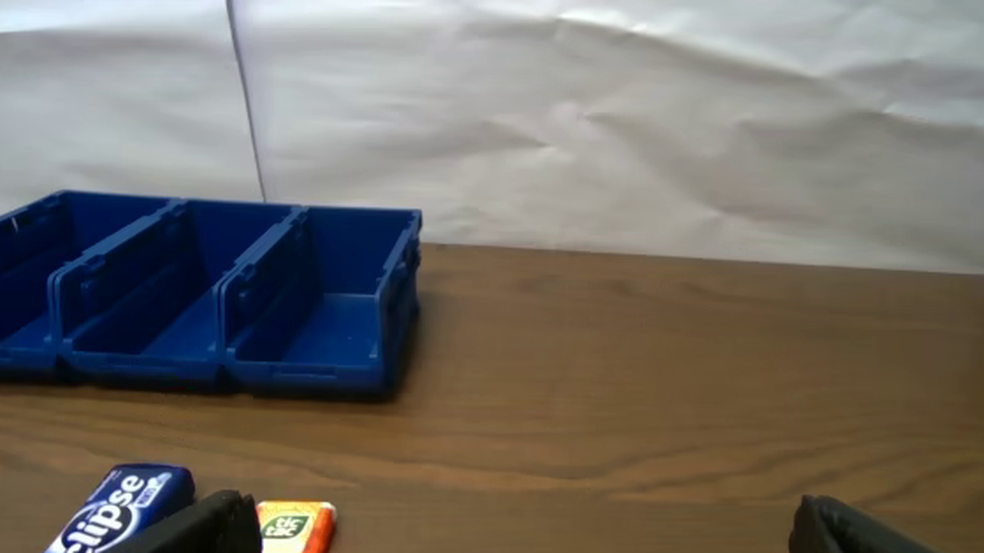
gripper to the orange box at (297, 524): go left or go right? My answer: left.
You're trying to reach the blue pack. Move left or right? The blue pack? left.
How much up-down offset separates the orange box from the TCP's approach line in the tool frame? 140mm down in the tool frame.
